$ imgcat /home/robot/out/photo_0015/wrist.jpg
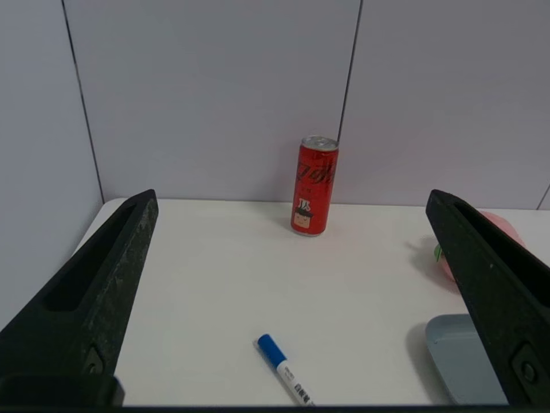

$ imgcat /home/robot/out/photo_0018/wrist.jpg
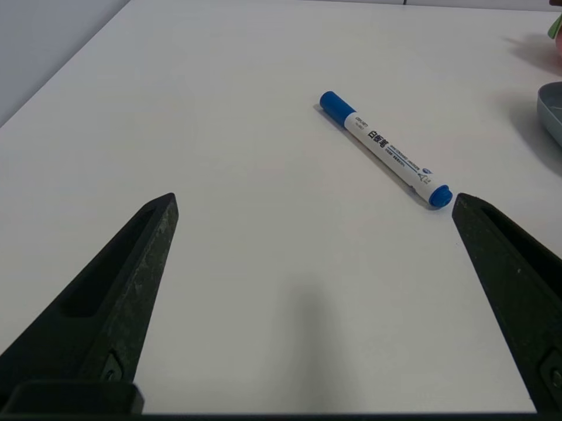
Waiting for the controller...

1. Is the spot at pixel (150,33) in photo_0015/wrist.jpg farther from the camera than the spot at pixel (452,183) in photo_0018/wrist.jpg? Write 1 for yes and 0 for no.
1
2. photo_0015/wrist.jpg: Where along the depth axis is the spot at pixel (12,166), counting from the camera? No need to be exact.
0.39 m
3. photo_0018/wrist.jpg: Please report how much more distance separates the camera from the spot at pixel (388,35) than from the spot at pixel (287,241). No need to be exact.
0.24 m
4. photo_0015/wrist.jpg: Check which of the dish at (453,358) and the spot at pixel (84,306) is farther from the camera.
The dish at (453,358)
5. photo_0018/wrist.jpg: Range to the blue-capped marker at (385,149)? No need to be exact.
0.27 m
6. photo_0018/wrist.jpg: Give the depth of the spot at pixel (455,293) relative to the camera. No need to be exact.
0.20 m
